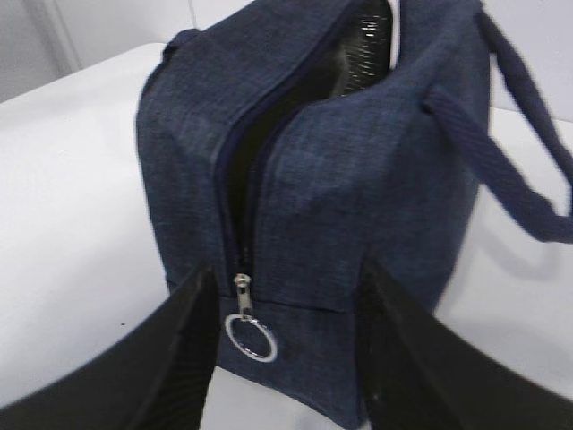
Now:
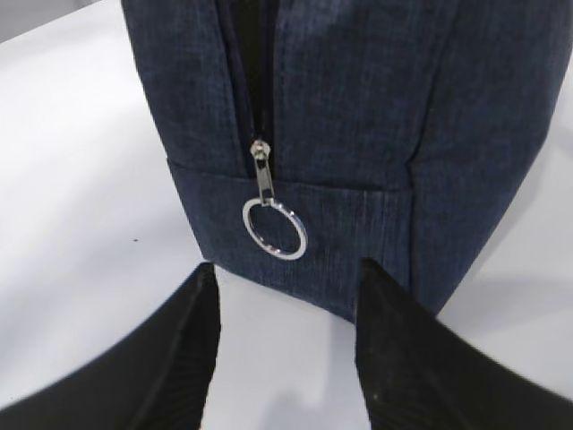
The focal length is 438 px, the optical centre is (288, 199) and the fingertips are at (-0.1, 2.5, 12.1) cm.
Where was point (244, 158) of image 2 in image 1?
[229, 284]
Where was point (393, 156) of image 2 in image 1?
[341, 292]
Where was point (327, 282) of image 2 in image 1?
[292, 378]
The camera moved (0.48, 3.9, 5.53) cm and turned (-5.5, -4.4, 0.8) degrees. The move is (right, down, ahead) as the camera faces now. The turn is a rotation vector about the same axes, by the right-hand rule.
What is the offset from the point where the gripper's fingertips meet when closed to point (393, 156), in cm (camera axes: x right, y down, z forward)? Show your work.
Same point in image 1: (341, 292)
Lens distortion: small
With the camera's turn undone = (341, 292) rotated by (5.5, 4.4, -0.8) degrees = (375, 249)
Shift in y = 249 - 156 = 93 px
Pixels from centre = 249 - 199 = 50 px
Depth = (focal length × move down - pixels from centre × move ahead) / shift = (438 × 3.9 - 50 × 5.53) / 93 = (1708.2 - 276.5) / 93 = 1431.7 / 93 = 15.4 cm
Right of the camera = (x - centre x) × depth / focal length = (393 - 288) × 15.4 / 438 = 3.7 cm
Down from the camera = (y - centre y) × depth / focal length = (156 - 199) × 15.4 / 438 = -1.5 cm
Offset = (right, down, depth) - fingertips = (3.7, -1.5, 15.4) - (-0.1, 2.5, 12.1) = (3.8, -4.0, 3.3) cm
Would closing now pinch that exact spot? no
